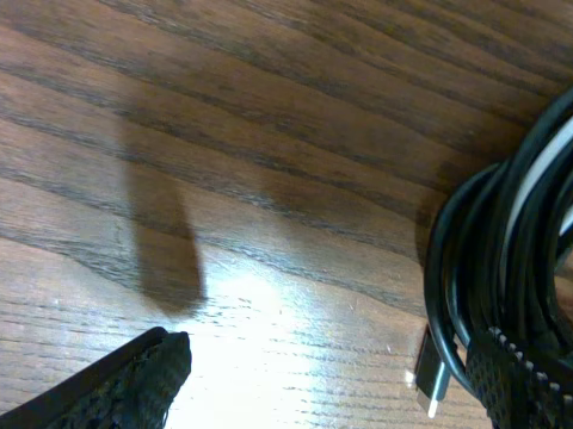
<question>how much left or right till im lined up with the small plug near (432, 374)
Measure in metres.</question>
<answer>0.03 m right.</answer>
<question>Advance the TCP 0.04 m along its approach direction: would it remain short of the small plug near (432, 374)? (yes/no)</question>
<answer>No.</answer>
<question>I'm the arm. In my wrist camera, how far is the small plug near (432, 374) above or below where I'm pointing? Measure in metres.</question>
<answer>0.03 m down.</answer>
